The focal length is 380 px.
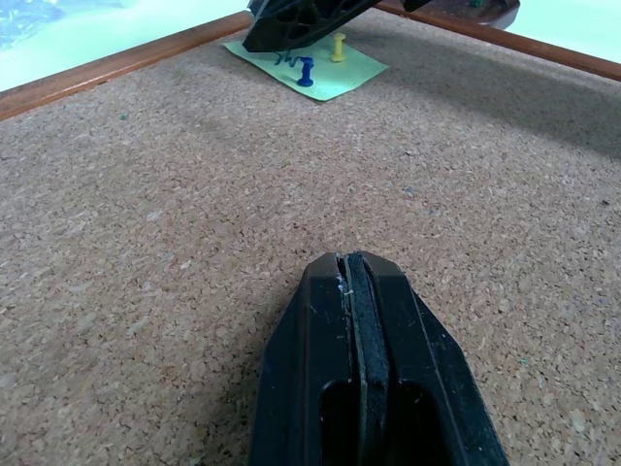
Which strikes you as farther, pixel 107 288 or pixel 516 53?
pixel 516 53

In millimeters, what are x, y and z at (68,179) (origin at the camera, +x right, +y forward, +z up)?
(-87, 135, 20)

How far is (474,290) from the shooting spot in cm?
11.0

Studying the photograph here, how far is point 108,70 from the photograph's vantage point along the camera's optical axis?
0.19 meters

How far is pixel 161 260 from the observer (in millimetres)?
112

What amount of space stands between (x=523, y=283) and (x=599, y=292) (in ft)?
0.07

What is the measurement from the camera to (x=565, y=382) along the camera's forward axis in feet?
0.30

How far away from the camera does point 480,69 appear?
0.21 meters

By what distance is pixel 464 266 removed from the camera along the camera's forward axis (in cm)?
11.5

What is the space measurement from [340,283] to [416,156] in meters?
0.09

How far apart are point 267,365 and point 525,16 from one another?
1.108 ft

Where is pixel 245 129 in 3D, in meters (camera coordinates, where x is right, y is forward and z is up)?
(-0.027, 0.159, 0.044)

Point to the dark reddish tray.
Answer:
(484, 11)

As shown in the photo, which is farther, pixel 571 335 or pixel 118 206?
pixel 118 206

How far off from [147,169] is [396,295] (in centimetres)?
10.7

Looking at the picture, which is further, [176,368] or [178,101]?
[178,101]

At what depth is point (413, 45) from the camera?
0.737ft

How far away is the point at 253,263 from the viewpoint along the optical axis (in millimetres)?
113
